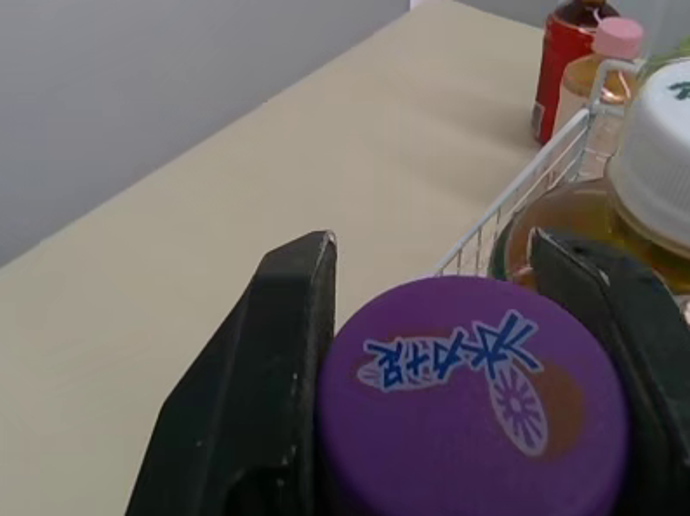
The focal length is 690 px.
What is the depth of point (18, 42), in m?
0.59
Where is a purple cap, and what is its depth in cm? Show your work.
Location: (471, 410)
Opposite edges: (320, 438), (626, 438)
Apparent size = 626 − 320 = 306 px
Physical size ≈ 2.8 cm
Distance = focal length × physical size / apparent size = 690 × 2.8 / 306 = 6.3 cm
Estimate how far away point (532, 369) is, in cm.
6.8
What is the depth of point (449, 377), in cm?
6.7
